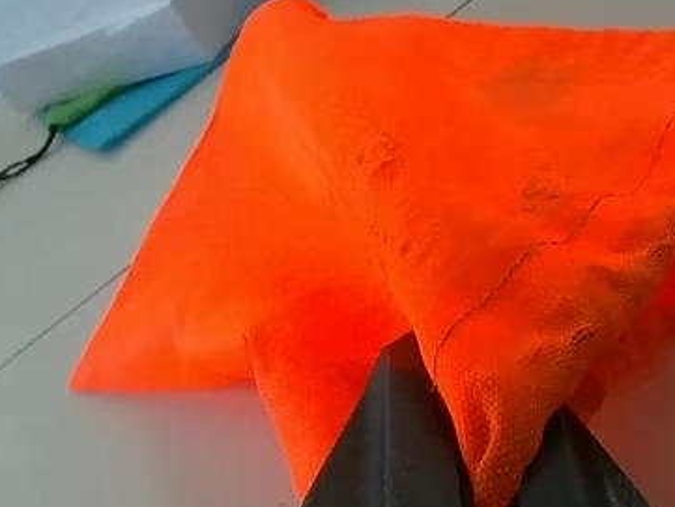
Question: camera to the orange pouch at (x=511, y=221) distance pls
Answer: 9.6 cm.

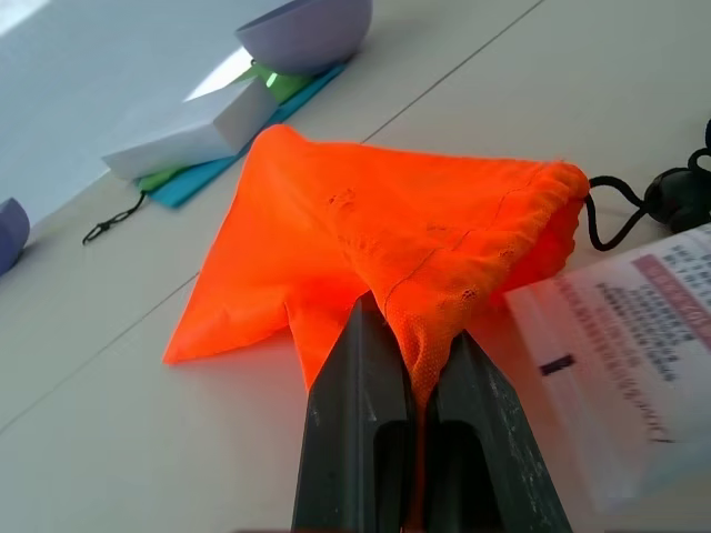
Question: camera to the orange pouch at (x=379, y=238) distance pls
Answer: 9.9 cm.

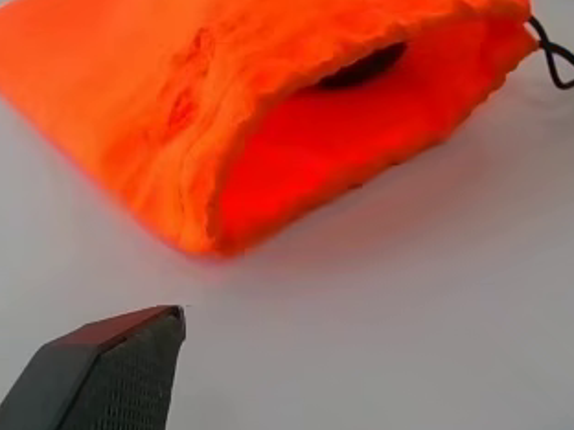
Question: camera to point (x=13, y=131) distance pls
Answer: 25.2 cm.

